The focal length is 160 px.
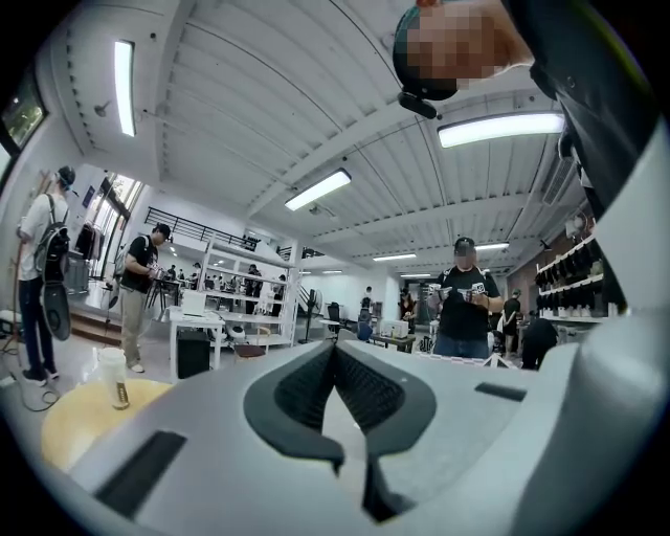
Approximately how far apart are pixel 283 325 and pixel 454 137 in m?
4.283

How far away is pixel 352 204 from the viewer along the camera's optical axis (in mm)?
2813

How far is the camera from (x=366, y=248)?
15.961 ft

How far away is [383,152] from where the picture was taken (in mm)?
1627

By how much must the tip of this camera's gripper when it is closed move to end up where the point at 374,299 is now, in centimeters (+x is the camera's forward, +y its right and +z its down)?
(503.9, 141.2, 113.3)

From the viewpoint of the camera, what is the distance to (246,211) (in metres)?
3.178

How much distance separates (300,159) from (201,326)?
2.336 m

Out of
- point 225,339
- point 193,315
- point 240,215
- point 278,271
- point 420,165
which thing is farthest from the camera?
point 278,271

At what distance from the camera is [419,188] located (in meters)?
2.136

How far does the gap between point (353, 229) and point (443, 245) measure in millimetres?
2713

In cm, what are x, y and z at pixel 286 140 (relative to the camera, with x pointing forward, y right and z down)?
(156.6, -54.5, -148.4)

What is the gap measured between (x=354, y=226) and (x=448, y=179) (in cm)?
219.1

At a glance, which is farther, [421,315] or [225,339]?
[421,315]

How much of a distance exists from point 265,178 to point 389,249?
3943 mm

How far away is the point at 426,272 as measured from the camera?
4.909 metres

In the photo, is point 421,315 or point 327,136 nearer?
point 327,136

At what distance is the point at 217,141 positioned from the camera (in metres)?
1.451

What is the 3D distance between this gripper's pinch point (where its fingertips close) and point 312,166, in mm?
2067

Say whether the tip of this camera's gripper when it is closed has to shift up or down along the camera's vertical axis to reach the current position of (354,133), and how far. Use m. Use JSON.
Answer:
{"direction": "up", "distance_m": 1.381}

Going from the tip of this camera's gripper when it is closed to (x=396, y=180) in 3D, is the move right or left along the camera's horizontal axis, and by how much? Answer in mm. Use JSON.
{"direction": "right", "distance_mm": 931}

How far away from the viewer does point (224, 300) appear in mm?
4788

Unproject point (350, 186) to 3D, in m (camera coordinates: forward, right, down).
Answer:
(2.341, 0.287, -1.234)

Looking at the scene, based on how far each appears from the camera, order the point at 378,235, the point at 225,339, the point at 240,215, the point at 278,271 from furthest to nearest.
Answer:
1. the point at 278,271
2. the point at 378,235
3. the point at 240,215
4. the point at 225,339

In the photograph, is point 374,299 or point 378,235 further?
point 374,299

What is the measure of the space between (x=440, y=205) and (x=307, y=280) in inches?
201.90

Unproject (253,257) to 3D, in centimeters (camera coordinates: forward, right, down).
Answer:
(302.7, -159.1, -15.8)

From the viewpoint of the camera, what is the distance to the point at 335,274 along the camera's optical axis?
19.059 ft
